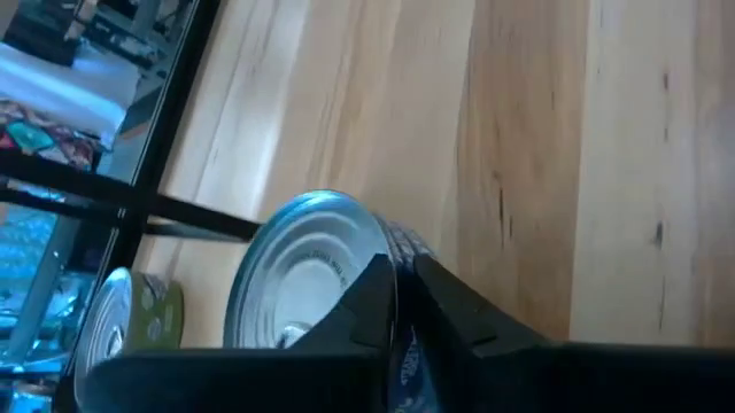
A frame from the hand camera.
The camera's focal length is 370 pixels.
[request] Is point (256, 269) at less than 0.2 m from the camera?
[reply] yes
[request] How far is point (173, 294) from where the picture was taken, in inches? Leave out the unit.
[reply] 8.9
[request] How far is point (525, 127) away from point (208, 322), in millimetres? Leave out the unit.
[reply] 177
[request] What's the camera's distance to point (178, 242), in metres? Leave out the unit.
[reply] 0.242
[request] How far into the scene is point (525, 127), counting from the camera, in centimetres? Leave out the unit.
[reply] 10.5
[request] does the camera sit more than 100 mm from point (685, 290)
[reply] no
